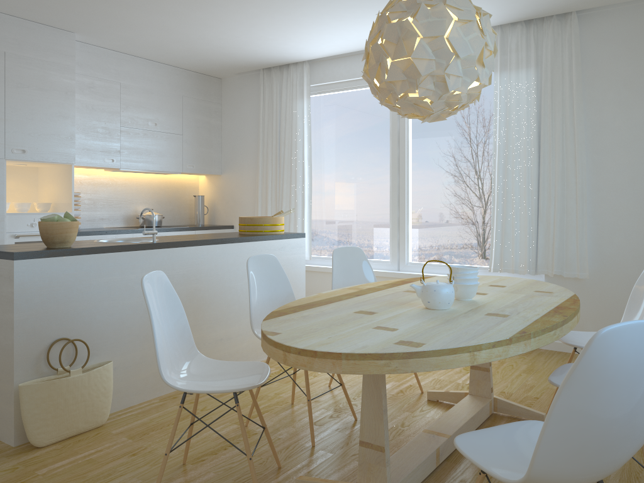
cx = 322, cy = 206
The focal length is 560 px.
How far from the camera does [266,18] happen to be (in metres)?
4.53

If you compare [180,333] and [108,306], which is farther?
[108,306]

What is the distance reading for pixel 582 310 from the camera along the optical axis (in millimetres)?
4417

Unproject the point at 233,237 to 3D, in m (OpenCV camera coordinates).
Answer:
(-0.64, 0.22, 4.02)

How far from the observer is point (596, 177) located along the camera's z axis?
4.36 metres

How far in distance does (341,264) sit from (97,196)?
10.5 feet

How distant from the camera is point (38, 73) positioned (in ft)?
15.2

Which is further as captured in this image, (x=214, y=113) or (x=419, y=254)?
(x=214, y=113)

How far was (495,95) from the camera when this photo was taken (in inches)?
188

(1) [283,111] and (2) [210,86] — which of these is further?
(2) [210,86]

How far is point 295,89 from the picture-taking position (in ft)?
19.5

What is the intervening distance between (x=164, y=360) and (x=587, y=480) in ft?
5.03

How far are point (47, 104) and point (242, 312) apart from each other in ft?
8.10

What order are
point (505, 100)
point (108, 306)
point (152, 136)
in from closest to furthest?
point (108, 306), point (505, 100), point (152, 136)

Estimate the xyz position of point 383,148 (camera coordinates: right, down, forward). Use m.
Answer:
(0.62, -0.58, 5.53)

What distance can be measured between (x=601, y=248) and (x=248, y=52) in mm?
3649

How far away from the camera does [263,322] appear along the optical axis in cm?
214

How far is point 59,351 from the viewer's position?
2.90 metres

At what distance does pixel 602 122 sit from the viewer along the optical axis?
4.34 metres

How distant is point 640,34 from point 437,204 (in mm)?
2101

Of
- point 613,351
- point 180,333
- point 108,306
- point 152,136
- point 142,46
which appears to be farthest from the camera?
point 152,136

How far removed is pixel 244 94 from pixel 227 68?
16.0 inches

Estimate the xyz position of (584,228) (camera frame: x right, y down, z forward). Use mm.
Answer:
(2049, 173, 4343)
